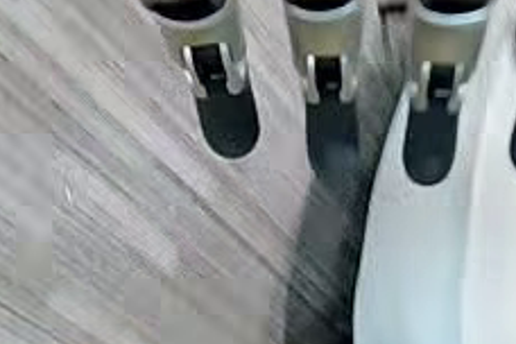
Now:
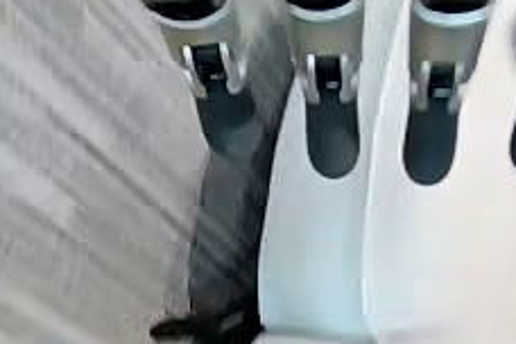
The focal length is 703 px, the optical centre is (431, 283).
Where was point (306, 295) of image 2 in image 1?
[404, 337]
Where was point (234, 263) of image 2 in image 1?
[329, 310]
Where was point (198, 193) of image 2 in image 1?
[295, 240]
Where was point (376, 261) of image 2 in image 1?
[472, 304]
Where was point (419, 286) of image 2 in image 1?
out of view
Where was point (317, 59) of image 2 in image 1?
on the gripper
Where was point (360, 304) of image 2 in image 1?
out of view
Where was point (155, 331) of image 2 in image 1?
out of view
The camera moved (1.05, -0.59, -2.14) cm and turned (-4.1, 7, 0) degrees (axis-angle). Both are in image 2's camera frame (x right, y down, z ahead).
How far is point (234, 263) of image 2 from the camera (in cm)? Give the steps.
Match in image 1: (329, 310)
Lens distortion: small
Without the rotation = (329, 310) rotated by (4.1, -7, 0) degrees = (239, 260)
Parallax in x = 239 - 234 = 5 px, too small to triangulate
Depth by eye ≈ 86.9 cm
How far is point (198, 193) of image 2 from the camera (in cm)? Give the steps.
Match in image 1: (295, 240)
Lens distortion: small
Without the rotation = (295, 240) rotated by (4.1, -7, 0) degrees = (202, 187)
Parallax in y = 187 - 193 = -6 px, too small to triangulate
Depth by eye ≈ 82.4 cm
